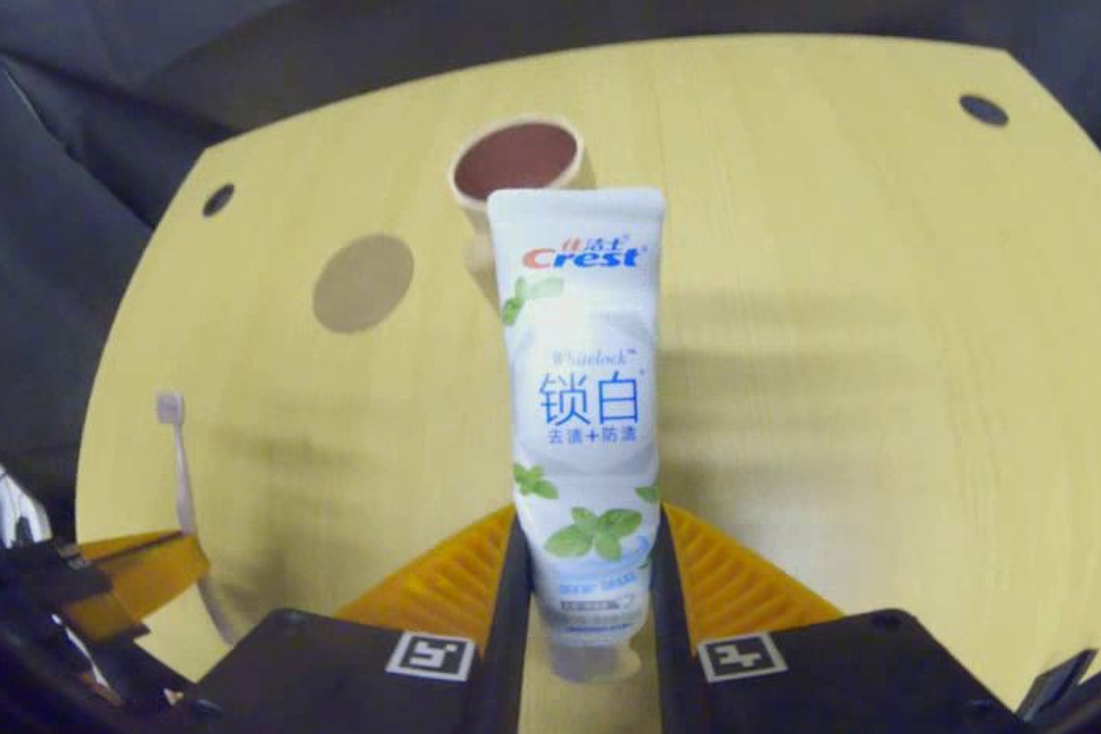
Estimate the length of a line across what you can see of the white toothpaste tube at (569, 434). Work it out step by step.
Real size ≈ 3.3 cm
Opposite edges: (513, 434), (656, 434)
Size in the image = 656 - 513 = 143 px
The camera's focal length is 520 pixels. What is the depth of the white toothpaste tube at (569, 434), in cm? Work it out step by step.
Depth = focal length · real size / size in the image = 520 · 3.3 / 143 = 12.0 cm
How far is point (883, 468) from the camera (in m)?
0.196
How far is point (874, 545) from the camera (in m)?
0.180
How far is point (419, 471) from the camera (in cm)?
24.3
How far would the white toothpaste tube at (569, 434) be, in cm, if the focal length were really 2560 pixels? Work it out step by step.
Depth = focal length · real size / size in the image = 2560 · 3.3 / 143 = 59.1 cm
